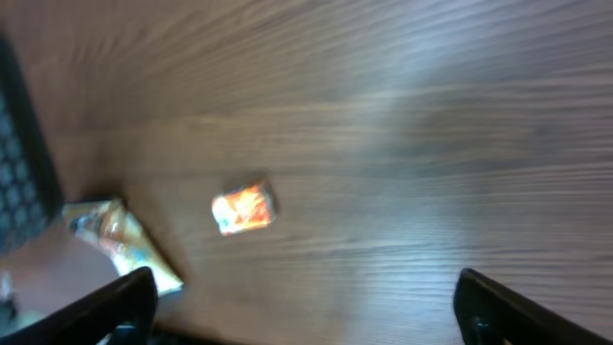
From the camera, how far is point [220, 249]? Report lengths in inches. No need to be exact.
approx. 18 inches

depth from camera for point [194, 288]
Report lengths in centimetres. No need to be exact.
approx. 50 centimetres

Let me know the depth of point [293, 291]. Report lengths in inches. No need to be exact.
approx. 17 inches

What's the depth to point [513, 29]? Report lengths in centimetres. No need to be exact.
approx. 26 centimetres

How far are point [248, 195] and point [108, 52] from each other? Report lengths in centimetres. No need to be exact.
approx. 29 centimetres

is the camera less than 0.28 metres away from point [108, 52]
no

